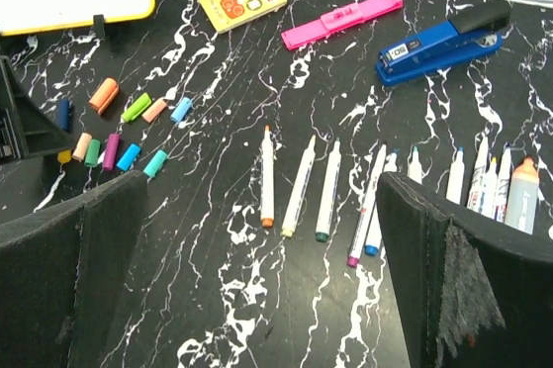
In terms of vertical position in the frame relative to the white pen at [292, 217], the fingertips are further up.
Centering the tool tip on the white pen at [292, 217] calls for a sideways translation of 1.9cm to the right.
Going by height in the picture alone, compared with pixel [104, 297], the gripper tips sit higher.
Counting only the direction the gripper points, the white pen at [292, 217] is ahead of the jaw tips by 9.9cm.
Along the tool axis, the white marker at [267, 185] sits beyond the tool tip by 13.3cm.
